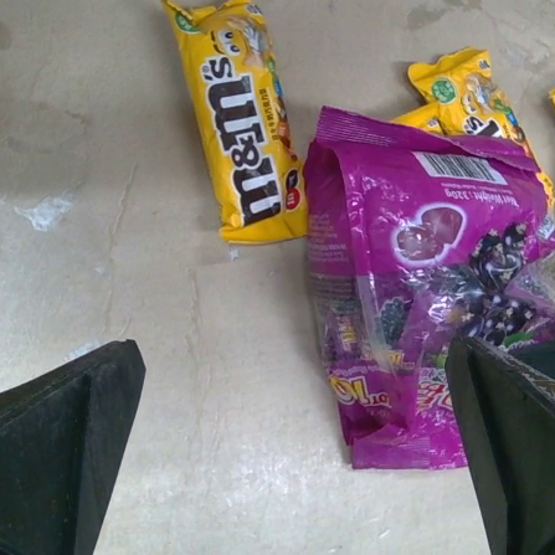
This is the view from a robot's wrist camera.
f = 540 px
**Would the packet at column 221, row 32 be narrow enough for fingers opened to 9.7 cm? (Y/N)**
Y.

**In comparison with the magenta bag at column 433, row 247, is the packet positioned left or right in the photo?**
Left.

**Which direction in the image, down or up, should the packet be moved toward the magenta bag at column 433, row 247?**
Down.

